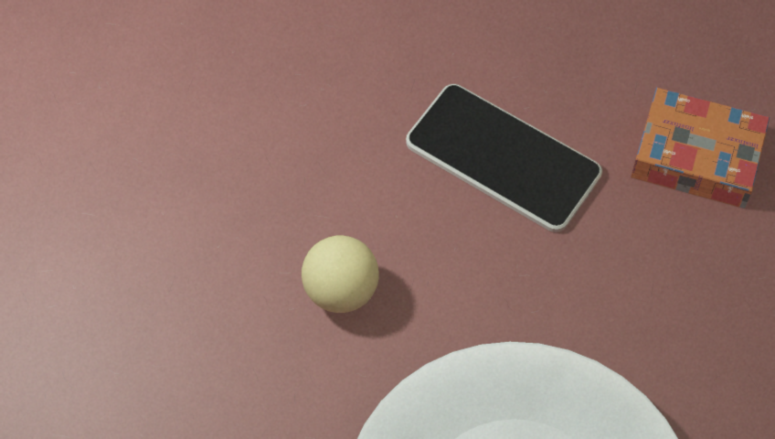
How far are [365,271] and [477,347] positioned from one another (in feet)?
0.321

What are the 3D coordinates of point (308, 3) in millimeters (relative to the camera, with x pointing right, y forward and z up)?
(-66, 1236, 181)

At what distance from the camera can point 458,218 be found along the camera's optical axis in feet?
3.730

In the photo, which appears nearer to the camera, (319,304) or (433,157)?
(319,304)

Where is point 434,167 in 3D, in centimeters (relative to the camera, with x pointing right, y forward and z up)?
(3.7, 115.9, 4.1)

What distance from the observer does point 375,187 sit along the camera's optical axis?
45.28 inches

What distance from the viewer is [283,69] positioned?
1.204 meters

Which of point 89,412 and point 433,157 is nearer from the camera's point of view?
point 89,412

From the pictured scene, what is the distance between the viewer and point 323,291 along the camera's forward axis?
3.474 feet

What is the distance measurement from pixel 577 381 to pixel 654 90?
0.273 metres

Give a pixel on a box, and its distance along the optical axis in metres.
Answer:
(701, 147), 1.133 metres

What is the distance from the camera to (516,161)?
1152 millimetres

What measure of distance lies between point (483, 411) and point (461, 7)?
361mm

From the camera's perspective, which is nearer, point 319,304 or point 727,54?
point 319,304

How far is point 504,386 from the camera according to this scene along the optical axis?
1.057 meters

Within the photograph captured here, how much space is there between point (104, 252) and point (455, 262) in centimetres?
26.7

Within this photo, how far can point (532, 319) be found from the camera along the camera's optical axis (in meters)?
1.096

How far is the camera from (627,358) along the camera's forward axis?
108.1cm
